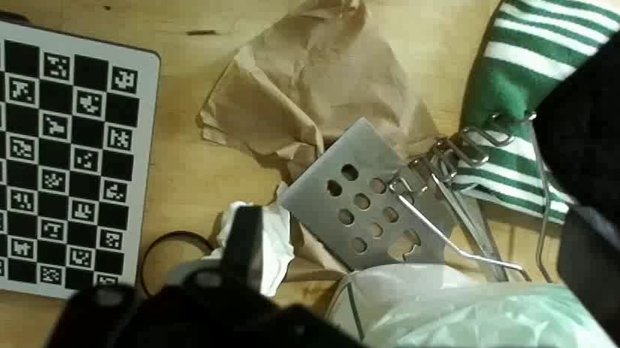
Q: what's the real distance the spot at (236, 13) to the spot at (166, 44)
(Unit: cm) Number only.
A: 5.6
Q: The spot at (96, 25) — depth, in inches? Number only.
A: 15.5
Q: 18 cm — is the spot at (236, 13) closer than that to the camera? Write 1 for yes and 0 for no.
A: 0
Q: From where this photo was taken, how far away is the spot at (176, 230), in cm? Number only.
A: 42.3
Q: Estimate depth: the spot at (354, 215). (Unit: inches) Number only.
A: 16.8
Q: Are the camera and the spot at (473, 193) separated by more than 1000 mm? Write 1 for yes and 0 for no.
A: 0
